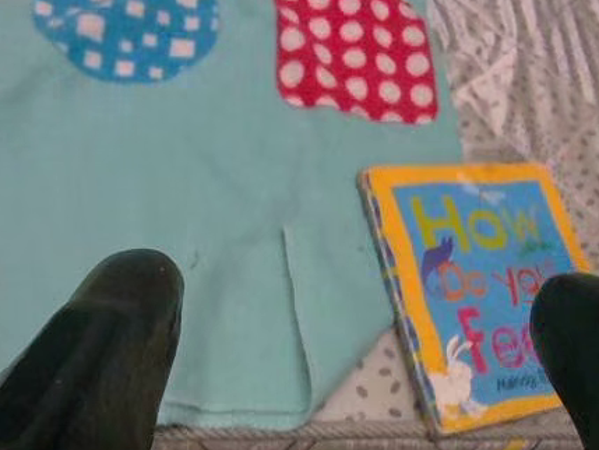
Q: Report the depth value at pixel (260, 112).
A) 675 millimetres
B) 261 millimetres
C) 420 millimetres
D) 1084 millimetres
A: C) 420 millimetres
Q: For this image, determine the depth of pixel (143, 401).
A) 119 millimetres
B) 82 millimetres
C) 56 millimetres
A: B) 82 millimetres
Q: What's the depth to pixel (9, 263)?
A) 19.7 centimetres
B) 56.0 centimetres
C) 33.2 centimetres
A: C) 33.2 centimetres
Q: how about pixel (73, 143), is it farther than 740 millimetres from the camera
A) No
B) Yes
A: A) No
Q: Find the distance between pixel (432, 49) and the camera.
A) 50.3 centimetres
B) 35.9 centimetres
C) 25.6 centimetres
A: A) 50.3 centimetres
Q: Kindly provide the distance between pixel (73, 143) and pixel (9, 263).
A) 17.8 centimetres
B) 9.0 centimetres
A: B) 9.0 centimetres
